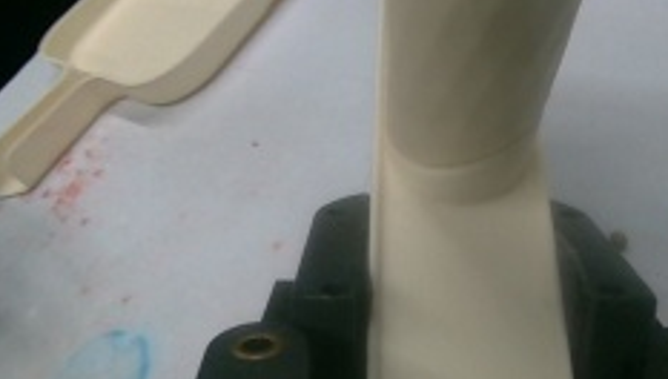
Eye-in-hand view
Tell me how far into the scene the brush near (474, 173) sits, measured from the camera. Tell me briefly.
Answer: The brush near (474, 173) appears at a camera distance of 0.095 m.
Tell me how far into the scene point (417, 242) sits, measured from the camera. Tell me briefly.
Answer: Point (417, 242) appears at a camera distance of 0.092 m.
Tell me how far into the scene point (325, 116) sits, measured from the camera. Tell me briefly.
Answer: Point (325, 116) appears at a camera distance of 0.268 m.
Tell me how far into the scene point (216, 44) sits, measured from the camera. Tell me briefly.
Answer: Point (216, 44) appears at a camera distance of 0.327 m.
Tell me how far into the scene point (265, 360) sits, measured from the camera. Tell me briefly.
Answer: Point (265, 360) appears at a camera distance of 0.070 m.
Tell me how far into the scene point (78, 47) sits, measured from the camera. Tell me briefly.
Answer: Point (78, 47) appears at a camera distance of 0.442 m.
